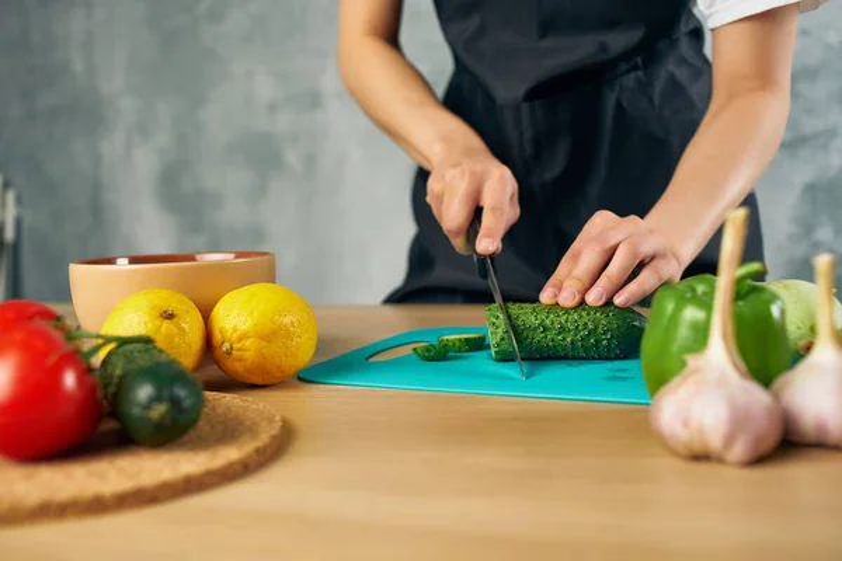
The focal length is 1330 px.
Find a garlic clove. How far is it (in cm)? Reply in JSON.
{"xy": [720, 384], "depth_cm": 64.9}
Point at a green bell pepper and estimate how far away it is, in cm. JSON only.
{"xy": [693, 327], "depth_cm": 71.1}
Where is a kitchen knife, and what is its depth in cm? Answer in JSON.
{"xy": [493, 284], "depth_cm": 92.3}
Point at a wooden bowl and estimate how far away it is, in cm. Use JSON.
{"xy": [163, 275], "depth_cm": 86.9}
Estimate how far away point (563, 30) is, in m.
1.231
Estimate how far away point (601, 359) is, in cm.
89.0
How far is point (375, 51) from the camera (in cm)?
127.0
